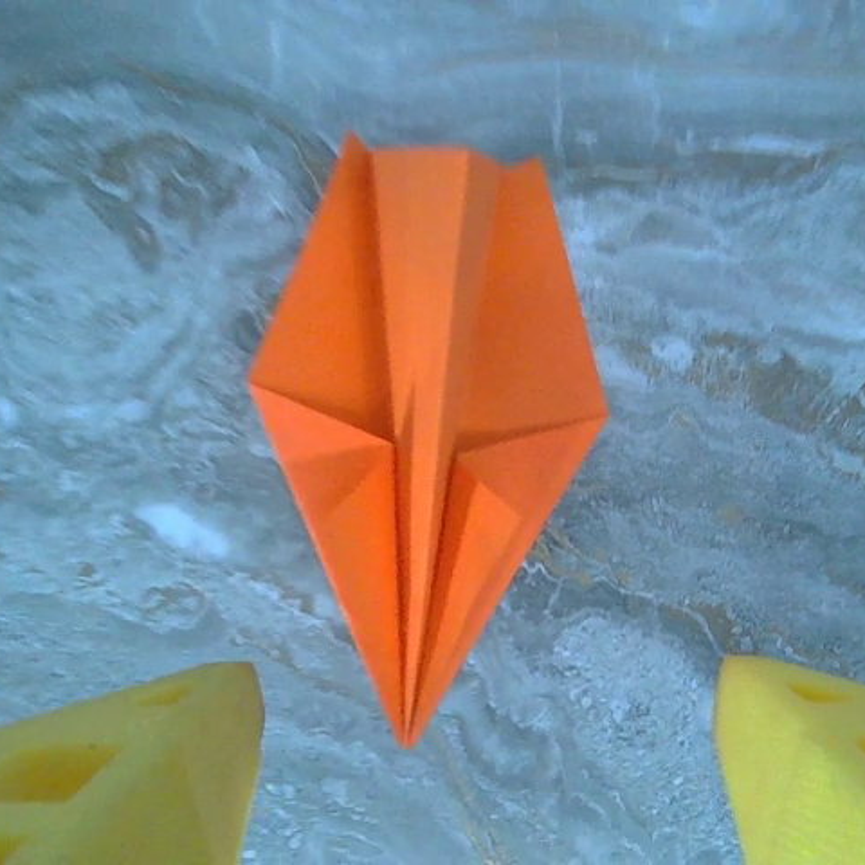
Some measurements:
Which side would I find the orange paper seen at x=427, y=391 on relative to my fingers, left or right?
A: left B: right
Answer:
A
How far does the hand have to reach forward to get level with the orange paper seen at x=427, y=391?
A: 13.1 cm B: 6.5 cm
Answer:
A
